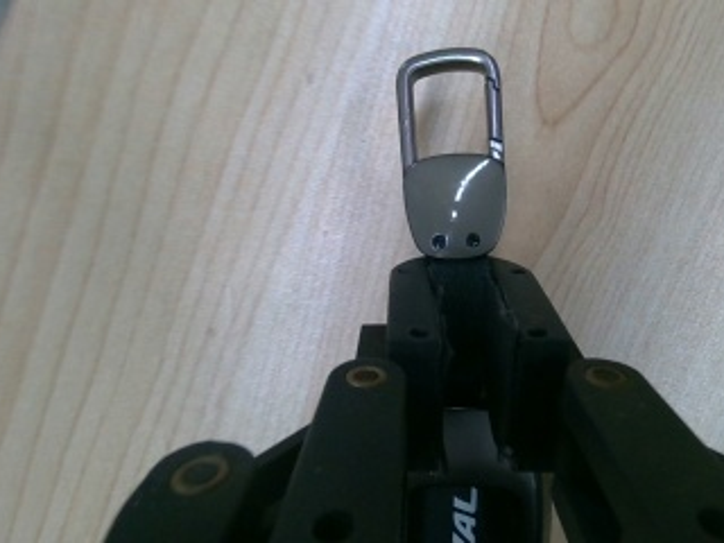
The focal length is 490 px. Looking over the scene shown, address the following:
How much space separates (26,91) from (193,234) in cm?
5.6

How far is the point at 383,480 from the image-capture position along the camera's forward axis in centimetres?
5.1

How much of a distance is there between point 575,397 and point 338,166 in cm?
8.2

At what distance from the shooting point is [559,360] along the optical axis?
69 millimetres

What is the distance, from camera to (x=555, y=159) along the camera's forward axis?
0.116 meters

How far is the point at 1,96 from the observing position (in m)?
0.134

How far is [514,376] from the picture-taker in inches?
2.79

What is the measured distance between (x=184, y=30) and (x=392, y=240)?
73 millimetres

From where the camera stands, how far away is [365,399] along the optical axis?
2.58 inches

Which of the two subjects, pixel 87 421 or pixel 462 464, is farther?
pixel 87 421

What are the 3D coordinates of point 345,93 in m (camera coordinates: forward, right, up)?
(0.122, -0.004, 0.044)

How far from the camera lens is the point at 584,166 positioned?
0.115 metres

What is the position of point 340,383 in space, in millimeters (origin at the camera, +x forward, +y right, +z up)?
(69, -3, -16)

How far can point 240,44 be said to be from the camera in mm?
124

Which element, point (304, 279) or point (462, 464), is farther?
point (304, 279)

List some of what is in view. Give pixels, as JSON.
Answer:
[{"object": "metal keychain clasp", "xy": [451, 157]}]
